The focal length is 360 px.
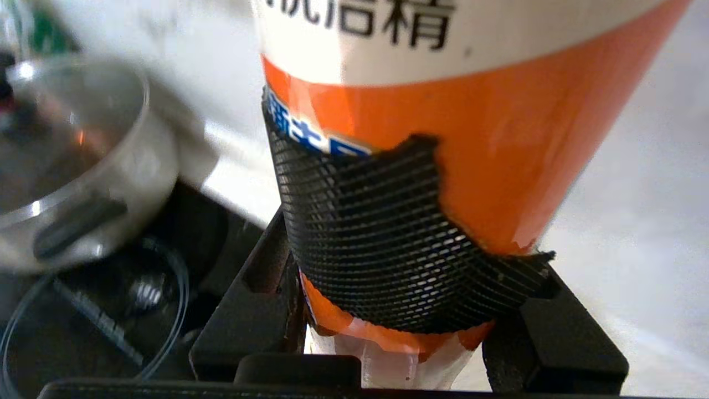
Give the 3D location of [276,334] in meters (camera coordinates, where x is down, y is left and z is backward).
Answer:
(0.028, 0.017, -0.078)

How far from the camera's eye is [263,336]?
7.8 centimetres

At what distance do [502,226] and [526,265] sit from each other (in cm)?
1.5

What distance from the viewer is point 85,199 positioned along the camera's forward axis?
0.347 meters

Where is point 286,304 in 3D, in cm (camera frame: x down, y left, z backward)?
(2.4, 1.6, -8.5)

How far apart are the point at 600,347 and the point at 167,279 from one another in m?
0.402

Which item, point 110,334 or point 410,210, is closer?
point 410,210

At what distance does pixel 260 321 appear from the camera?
0.081m

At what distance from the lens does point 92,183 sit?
34.5 centimetres

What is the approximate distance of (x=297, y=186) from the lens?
0.218 ft

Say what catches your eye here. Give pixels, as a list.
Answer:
- steel pot (72, 160)

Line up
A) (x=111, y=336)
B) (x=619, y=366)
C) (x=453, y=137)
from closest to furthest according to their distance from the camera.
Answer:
(x=453, y=137), (x=619, y=366), (x=111, y=336)

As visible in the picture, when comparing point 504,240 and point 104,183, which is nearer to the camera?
point 504,240

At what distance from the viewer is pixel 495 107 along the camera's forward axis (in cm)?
4.9

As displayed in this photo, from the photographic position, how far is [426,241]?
0.063m

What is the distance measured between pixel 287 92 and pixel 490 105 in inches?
1.19

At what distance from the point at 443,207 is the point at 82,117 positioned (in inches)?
21.29

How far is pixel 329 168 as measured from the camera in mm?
59
